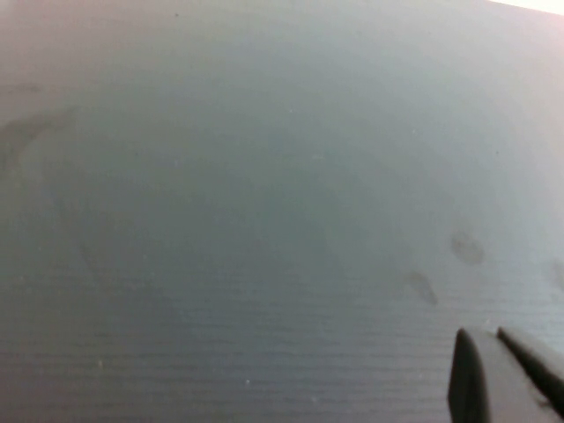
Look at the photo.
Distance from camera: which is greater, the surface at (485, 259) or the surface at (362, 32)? surface at (362, 32)
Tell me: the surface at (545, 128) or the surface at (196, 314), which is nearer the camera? surface at (196, 314)
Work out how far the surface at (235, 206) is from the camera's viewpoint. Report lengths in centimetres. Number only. 19.7
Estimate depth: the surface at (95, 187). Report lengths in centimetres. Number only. 18.9
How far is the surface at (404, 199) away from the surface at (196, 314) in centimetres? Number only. 10.5
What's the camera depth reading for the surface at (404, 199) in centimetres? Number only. 22.1
